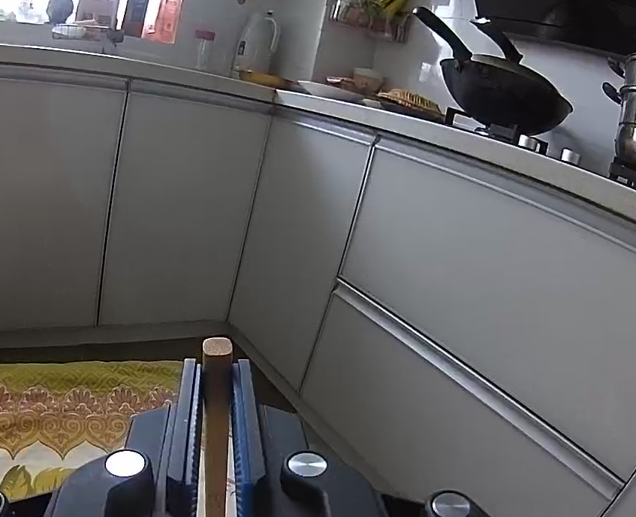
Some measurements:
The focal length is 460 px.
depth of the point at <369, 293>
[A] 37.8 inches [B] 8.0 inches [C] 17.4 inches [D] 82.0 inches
[A] 37.8 inches
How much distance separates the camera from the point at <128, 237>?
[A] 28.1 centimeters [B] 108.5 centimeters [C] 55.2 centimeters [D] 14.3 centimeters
[B] 108.5 centimeters
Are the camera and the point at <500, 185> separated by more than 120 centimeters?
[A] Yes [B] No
[B] No
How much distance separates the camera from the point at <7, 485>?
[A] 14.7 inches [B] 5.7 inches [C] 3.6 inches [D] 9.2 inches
[A] 14.7 inches
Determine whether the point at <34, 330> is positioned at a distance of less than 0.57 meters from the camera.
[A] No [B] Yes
[A] No
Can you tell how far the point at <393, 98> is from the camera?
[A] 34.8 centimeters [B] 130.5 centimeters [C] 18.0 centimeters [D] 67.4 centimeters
[B] 130.5 centimeters
